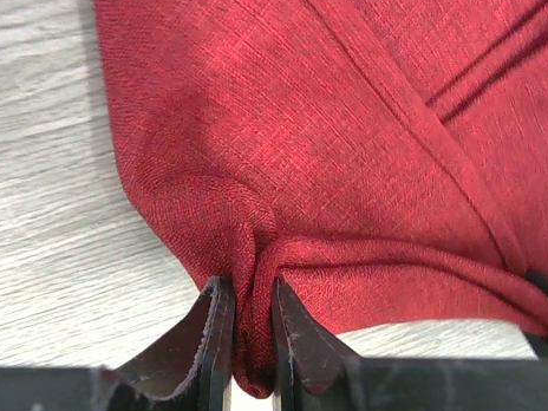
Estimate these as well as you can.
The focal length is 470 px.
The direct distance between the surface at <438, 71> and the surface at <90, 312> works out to 0.152 metres.
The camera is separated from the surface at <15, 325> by 0.151 metres.
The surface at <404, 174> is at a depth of 0.180 metres.
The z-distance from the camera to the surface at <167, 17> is 0.133 metres.
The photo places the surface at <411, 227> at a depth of 0.189 metres.
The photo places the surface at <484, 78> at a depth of 0.180 metres.
